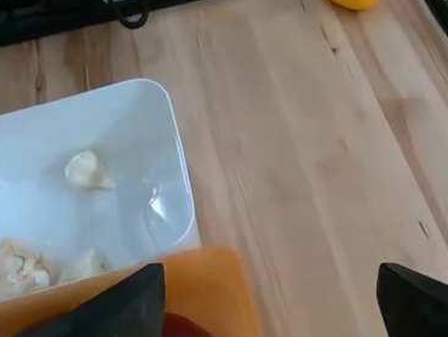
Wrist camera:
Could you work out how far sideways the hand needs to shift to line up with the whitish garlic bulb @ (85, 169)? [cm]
Left by 14.3 centimetres.
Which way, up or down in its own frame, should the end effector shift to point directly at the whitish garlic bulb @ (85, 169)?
Down.
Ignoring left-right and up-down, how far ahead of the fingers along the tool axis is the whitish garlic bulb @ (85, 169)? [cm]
22.1 centimetres.
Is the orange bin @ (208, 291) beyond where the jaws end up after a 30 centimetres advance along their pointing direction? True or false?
False.
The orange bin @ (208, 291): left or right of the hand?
Left.
